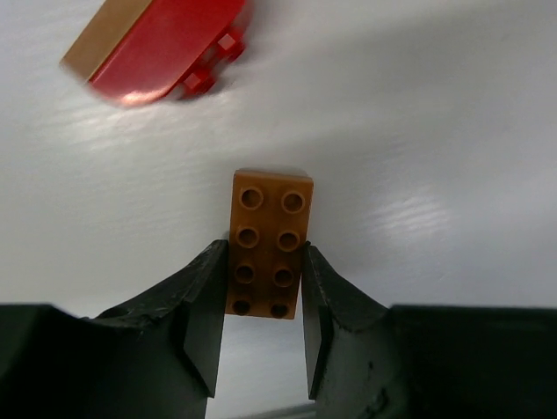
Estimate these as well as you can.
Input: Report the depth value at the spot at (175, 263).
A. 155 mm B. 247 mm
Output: A
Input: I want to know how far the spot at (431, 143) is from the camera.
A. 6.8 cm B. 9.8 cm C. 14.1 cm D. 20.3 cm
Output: C
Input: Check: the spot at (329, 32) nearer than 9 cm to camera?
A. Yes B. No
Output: B
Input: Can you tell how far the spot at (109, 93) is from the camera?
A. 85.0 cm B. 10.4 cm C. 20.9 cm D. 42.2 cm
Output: B
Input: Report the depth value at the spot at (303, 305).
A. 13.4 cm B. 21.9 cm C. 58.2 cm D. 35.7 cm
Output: A
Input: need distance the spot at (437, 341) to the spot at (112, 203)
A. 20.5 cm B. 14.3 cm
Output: B
